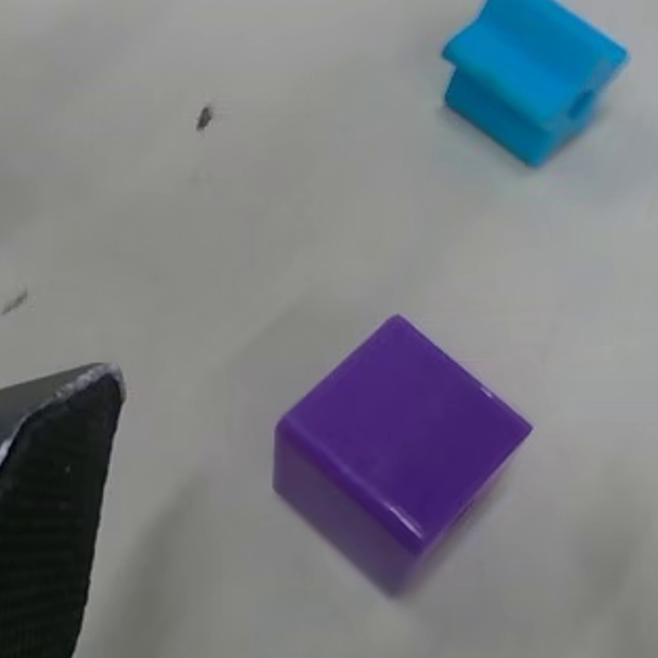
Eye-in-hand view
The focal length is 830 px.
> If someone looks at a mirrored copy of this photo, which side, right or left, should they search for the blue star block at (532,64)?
Left.
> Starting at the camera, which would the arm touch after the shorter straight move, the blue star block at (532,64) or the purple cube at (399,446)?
The purple cube.
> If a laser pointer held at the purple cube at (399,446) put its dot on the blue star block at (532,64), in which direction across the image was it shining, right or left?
Right.
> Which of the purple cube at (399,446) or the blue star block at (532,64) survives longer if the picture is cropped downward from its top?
The purple cube.
